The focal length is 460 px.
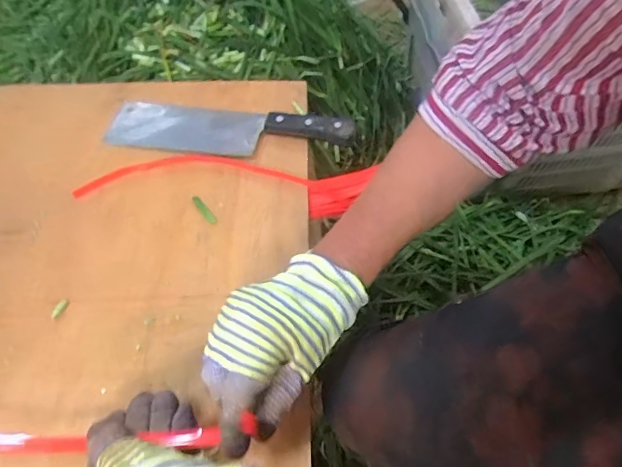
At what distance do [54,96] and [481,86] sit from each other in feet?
1.612

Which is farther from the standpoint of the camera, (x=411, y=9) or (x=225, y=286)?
(x=411, y=9)

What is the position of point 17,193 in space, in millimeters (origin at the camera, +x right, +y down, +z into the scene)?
(-312, -43, 493)

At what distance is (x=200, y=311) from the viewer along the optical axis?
399mm

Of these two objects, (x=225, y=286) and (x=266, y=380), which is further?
(x=225, y=286)

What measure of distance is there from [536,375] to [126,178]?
41.3 centimetres

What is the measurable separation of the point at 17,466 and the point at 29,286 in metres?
0.155

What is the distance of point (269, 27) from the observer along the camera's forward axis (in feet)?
2.225

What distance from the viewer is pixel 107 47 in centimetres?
76.0

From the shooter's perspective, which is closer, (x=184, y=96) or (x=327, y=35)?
(x=184, y=96)

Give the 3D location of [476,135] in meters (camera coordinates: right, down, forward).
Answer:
(0.114, -0.068, 0.322)

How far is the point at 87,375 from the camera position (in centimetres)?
37.5

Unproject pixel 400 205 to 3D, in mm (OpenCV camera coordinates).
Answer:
(65, -20, 337)

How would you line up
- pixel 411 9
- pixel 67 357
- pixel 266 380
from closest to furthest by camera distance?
pixel 266 380 < pixel 67 357 < pixel 411 9

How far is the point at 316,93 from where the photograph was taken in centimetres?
70.3

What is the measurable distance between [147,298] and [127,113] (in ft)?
0.800

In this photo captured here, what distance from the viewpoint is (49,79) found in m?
0.972

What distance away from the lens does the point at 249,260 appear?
0.432 meters

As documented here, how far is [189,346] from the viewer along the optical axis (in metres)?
0.384

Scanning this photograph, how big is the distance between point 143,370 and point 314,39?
560 millimetres

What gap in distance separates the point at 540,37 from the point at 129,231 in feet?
1.240

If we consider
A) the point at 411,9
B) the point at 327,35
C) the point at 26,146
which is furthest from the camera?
the point at 411,9

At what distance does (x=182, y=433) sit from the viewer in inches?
12.34
